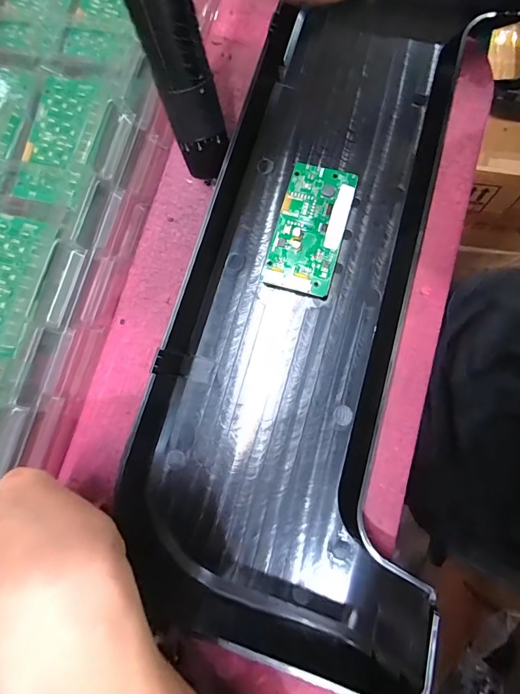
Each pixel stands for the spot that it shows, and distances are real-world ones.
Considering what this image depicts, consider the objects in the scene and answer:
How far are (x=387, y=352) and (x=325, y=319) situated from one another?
4.7 cm

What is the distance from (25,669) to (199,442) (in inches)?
5.22

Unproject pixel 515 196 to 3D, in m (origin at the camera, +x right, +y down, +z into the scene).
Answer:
(0.384, -0.226, 0.554)

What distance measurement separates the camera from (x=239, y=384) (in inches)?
11.11

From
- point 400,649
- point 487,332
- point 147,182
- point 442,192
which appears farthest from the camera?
point 487,332

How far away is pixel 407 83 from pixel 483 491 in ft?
1.270

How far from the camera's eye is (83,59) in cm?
28.3

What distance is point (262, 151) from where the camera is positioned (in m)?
0.294

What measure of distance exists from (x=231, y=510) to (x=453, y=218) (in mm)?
249

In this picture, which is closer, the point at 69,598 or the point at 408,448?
the point at 69,598

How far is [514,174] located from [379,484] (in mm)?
488

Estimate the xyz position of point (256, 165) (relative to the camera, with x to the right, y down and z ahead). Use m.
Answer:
(-0.002, -0.142, 0.295)

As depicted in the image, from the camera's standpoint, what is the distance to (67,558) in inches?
6.98

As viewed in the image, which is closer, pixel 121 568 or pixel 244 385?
pixel 121 568

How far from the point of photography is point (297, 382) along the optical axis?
27.7cm

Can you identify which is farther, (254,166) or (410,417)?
(254,166)

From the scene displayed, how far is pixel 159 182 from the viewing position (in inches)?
12.15

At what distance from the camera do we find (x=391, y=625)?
25.3cm

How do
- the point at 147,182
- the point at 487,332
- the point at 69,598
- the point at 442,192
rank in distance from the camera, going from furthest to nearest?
the point at 487,332 → the point at 147,182 → the point at 442,192 → the point at 69,598

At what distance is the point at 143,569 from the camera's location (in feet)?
0.867

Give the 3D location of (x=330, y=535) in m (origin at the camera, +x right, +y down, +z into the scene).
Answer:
(0.045, 0.113, 0.268)

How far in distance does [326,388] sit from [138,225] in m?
0.190

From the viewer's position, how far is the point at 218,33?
0.310 m
